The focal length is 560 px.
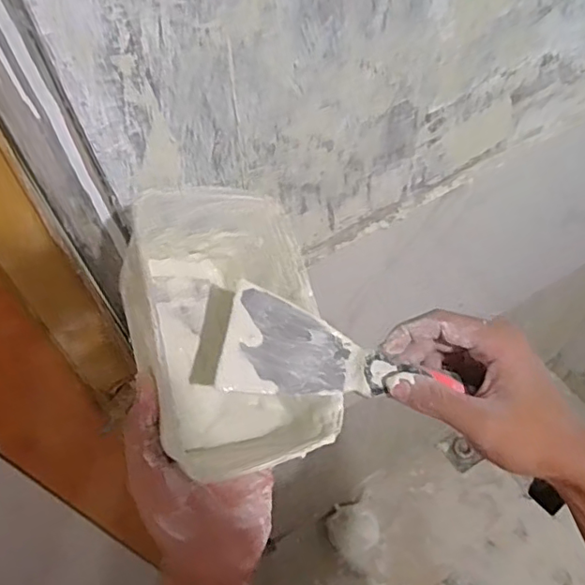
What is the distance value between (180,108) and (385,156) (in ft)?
0.729

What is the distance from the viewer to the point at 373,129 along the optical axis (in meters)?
0.483

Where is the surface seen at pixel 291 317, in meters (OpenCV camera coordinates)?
(-0.001, 0.016, 0.367)

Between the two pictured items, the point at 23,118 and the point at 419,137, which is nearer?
the point at 23,118

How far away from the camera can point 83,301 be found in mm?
422

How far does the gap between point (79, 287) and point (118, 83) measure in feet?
0.497

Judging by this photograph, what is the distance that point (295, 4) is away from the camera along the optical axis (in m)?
0.356

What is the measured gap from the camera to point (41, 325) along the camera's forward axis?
423 mm

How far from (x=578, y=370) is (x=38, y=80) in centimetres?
165.9

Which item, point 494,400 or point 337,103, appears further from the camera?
point 337,103

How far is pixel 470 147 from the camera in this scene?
597 millimetres

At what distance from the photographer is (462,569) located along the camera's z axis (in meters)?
1.411

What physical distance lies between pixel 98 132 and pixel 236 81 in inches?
3.84

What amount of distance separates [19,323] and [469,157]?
1.547ft

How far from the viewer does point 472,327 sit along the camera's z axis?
1.163 feet

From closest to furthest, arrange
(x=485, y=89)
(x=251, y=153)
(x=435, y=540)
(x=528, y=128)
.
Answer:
(x=251, y=153), (x=485, y=89), (x=528, y=128), (x=435, y=540)

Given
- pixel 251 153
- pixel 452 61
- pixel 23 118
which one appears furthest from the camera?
pixel 452 61

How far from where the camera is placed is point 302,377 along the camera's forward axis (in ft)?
1.157

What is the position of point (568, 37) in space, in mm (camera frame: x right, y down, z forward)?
(271, -250, 546)

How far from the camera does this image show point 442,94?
1.644 ft

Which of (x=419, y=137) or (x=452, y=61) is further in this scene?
(x=419, y=137)

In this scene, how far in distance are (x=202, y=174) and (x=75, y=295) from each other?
0.130 meters

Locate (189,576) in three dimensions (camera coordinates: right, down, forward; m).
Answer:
(-0.059, 0.164, 0.322)
